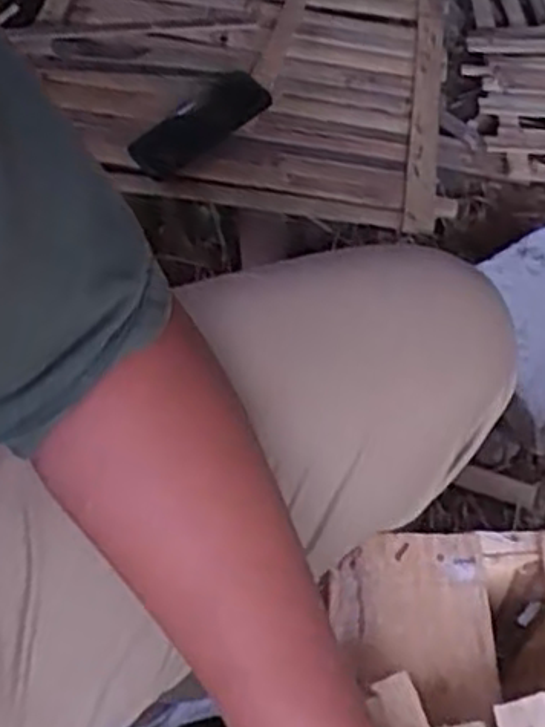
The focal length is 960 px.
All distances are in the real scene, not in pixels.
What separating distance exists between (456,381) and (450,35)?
34.42 inches

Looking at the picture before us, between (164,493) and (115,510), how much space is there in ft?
0.07

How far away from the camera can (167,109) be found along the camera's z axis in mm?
1073

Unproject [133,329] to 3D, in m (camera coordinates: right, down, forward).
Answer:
(-0.059, -0.015, 0.416)

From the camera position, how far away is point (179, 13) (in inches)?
44.15

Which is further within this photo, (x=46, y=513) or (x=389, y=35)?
(x=389, y=35)

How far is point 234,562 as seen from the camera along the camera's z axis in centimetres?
40.0

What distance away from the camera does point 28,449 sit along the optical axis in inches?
16.42

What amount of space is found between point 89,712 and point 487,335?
278mm

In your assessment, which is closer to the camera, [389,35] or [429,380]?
[429,380]

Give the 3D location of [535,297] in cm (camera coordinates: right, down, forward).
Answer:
(25.6, -6.5, 91.5)

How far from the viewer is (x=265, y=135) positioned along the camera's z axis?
105.2 centimetres

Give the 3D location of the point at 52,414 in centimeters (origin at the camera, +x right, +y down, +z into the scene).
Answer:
(-9.2, 2.1, 41.1)

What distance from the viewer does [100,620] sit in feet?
1.58

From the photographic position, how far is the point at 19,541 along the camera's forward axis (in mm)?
461

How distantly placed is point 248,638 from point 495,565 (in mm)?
215

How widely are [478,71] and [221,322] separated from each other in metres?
0.81

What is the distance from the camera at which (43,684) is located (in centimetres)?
47.1

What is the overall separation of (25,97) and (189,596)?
207mm

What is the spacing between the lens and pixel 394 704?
1.535ft
